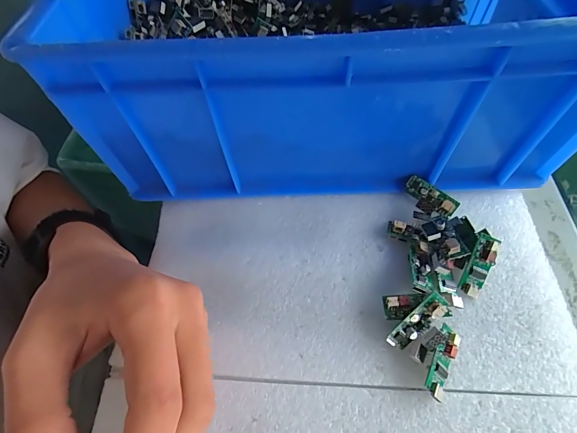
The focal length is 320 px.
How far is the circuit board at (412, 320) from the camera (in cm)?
18.6
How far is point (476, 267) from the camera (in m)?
0.201
